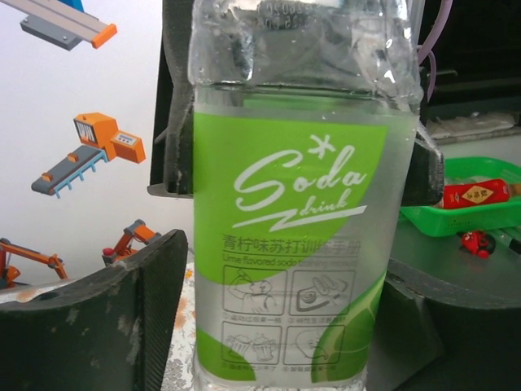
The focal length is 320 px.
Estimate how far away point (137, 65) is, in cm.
59.8
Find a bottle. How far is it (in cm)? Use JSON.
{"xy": [308, 91], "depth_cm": 5.8}
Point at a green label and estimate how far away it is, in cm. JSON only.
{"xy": [279, 185], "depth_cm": 6.3}
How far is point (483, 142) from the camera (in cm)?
89.6
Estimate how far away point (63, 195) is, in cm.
68.5
